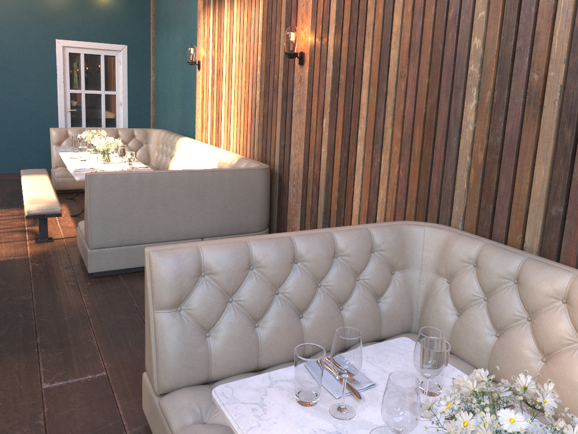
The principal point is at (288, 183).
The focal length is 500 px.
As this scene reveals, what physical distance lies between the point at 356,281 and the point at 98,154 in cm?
338

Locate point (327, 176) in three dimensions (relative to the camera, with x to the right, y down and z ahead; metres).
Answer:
(0.31, -0.06, 4.06)

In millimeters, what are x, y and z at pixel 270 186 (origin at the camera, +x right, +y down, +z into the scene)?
(-183, 29, 4974)

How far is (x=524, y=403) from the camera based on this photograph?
2171 mm

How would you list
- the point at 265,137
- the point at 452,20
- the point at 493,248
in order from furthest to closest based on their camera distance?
the point at 265,137 > the point at 452,20 > the point at 493,248

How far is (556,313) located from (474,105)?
3.80 feet

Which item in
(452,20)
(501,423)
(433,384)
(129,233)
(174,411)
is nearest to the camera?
(501,423)

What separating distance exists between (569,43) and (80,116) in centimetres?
806

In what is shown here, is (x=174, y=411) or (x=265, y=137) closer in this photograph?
(x=174, y=411)

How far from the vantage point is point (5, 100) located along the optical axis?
316 inches

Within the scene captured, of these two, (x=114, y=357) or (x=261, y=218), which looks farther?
(x=261, y=218)

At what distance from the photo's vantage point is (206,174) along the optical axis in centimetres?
433

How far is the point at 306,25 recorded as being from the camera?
14.0 feet

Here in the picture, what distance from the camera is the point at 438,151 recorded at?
2988 mm

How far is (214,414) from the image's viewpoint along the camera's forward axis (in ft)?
6.44

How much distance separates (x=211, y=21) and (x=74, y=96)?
365 centimetres

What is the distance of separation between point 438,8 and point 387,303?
172 cm

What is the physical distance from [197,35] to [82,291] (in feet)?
13.4

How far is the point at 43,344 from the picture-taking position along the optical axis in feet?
9.83

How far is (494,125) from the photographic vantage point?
2630mm

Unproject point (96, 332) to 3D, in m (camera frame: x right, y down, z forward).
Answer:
(-1.22, 0.95, 3.17)

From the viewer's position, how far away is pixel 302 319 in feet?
8.04

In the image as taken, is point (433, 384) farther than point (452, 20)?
No
